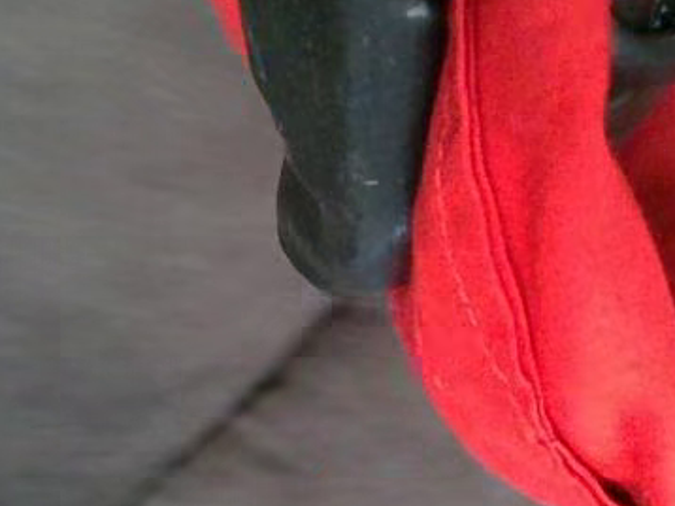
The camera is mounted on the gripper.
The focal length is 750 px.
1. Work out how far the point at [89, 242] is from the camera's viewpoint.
From where the picture was taken, the point at [89, 242] is about 34.5 cm away.
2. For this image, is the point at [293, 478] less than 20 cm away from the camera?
No.
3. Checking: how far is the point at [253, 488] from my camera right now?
Measured from the camera, the point at [253, 488] is 40.9 cm away.
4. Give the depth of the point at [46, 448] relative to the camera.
The camera sees the point at [46, 448] at a depth of 41.4 cm.
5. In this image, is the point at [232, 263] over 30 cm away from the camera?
Yes.
